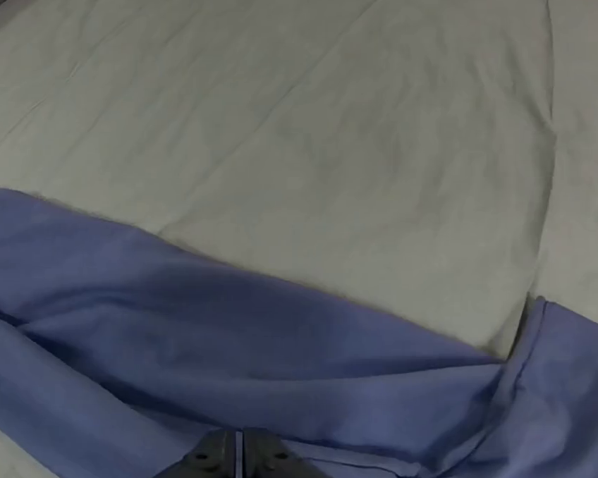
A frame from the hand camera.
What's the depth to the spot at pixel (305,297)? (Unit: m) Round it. 0.21
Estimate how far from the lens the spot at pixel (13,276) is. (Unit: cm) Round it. 22
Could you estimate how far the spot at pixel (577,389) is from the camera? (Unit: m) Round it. 0.17
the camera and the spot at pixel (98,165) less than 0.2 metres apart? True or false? false
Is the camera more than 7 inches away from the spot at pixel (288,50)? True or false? true
